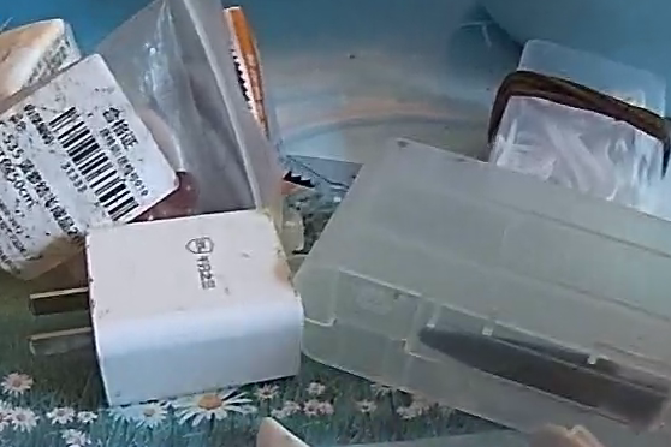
**Question:** Drawing a vertical divider line midway between the labelled packet located at x=71, y=160 and the white charger located at x=191, y=301, which side of it is the white charger located at x=191, y=301 on, left or right?
**Answer:** Right

**Question:** Knock the white charger located at x=191, y=301 into the labelled packet located at x=71, y=160: which way does the labelled packet located at x=71, y=160 go on camera, right or left?
**Answer:** Left

